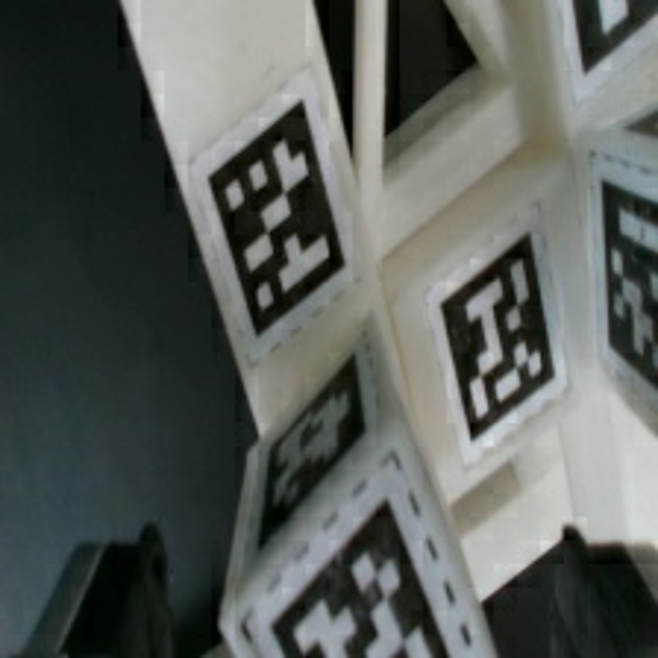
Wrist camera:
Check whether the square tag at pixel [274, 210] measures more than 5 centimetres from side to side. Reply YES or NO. NO
